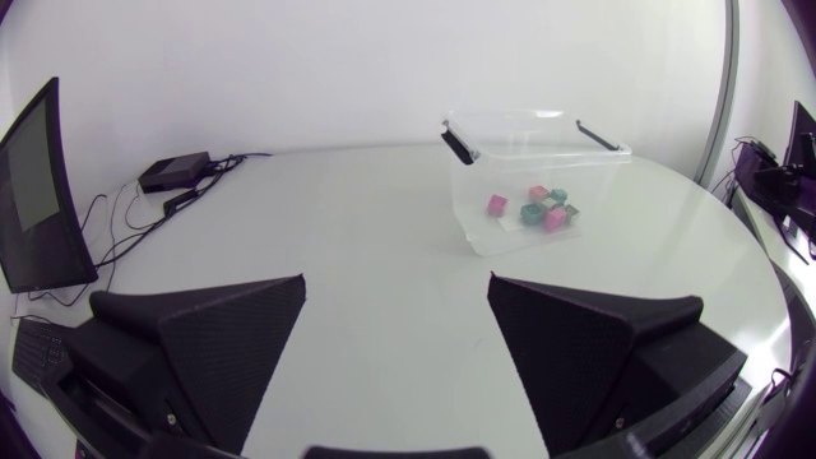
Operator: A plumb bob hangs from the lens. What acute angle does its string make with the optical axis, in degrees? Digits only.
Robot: 50
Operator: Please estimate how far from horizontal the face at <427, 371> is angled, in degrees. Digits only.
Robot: 0
